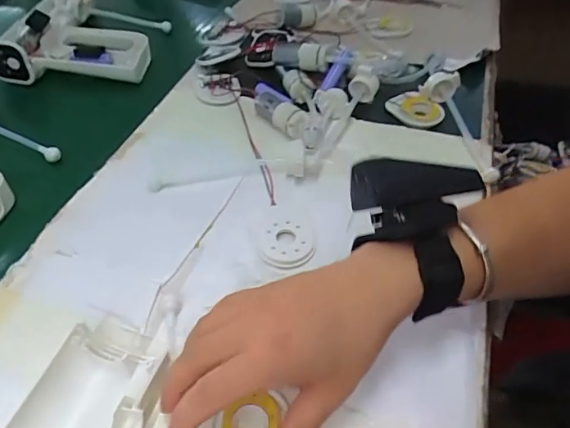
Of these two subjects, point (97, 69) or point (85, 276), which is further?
point (97, 69)

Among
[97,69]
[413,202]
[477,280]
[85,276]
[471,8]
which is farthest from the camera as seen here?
[471,8]

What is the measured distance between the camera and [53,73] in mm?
545

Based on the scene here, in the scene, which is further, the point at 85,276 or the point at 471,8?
the point at 471,8

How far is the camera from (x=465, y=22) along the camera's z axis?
0.675 meters

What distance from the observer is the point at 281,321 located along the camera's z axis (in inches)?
9.22

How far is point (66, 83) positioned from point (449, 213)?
0.488m

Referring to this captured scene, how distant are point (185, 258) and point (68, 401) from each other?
124 mm

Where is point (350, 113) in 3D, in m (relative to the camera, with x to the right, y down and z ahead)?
(0.066, -0.102, 0.467)

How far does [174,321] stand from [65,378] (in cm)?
7.3

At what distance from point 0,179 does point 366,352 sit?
1.145 ft

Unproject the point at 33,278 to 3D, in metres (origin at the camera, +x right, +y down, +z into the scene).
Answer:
(-0.184, 0.047, 0.335)

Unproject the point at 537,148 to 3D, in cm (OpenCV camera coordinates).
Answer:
(41.4, -10.7, 74.9)

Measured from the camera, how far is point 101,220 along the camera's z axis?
0.367 metres

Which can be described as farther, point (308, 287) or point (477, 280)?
point (477, 280)

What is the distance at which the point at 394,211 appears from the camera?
0.244m

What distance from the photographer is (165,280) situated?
0.339m

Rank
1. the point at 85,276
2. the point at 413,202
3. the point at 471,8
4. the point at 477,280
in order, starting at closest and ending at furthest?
the point at 413,202 → the point at 477,280 → the point at 85,276 → the point at 471,8

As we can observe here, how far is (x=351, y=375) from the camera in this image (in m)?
0.244

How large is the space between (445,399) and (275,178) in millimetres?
225

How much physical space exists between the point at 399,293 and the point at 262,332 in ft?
0.250

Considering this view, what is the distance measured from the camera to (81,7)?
2.063ft

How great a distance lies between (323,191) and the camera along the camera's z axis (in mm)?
390
